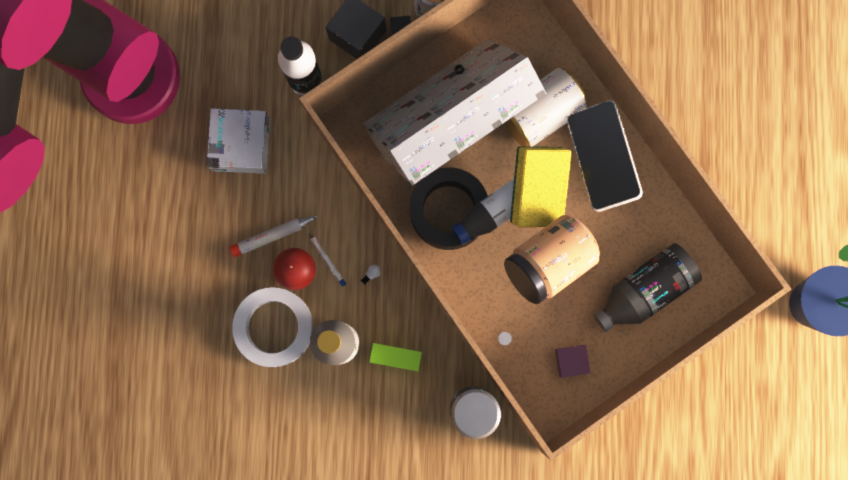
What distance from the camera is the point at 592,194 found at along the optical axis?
1.414m

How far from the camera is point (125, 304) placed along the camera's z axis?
1483 mm

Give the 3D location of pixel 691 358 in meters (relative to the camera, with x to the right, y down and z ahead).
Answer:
(0.359, 0.159, 1.352)

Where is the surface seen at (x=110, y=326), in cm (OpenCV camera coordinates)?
(-46.1, 12.7, 147.9)

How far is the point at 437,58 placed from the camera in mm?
1521

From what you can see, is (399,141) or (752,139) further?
(752,139)

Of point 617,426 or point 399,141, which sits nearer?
point 399,141

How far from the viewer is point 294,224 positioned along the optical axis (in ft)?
4.848

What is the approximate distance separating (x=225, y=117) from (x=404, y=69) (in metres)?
0.276

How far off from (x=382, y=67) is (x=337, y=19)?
0.095 metres

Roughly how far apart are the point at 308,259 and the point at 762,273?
639 millimetres

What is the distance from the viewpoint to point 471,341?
4.447 ft

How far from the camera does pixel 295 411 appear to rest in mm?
1464

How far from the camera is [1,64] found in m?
1.096

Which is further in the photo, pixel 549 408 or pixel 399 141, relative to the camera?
pixel 549 408

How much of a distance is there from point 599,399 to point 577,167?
343 mm

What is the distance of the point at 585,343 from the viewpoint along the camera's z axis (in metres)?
1.471
